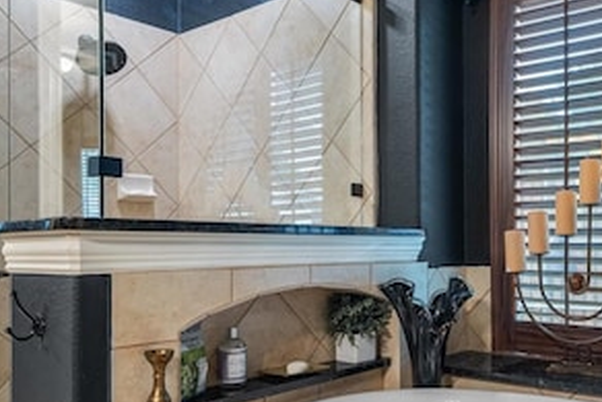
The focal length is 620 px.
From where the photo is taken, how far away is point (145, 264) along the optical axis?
5.25 feet

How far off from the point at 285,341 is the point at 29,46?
139 cm

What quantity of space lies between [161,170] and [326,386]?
1389 mm

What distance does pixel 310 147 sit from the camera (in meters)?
2.60

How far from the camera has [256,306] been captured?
2.10 meters

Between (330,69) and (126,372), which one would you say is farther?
(330,69)

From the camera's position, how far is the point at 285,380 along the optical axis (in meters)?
1.97

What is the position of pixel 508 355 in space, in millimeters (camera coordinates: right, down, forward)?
(773, 580, 2198)

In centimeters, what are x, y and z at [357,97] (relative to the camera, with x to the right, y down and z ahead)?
(23, -40, 246)

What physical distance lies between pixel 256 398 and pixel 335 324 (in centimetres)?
43

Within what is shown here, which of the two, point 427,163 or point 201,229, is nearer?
point 201,229

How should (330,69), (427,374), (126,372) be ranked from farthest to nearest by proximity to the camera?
(330,69) → (427,374) → (126,372)

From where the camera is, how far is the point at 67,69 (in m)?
2.26

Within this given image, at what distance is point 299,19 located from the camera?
269 cm

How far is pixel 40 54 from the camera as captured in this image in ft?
8.09

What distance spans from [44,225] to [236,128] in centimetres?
142

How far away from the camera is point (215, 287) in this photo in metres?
1.71

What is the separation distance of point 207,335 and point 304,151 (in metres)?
0.92

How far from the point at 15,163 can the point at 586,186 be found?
6.49 feet

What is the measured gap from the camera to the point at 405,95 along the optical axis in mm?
2297

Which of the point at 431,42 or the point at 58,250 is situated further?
the point at 431,42

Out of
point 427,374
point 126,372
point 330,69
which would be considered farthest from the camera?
point 330,69

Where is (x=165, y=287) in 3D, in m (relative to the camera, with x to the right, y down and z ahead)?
(-0.31, 0.22, 1.63)
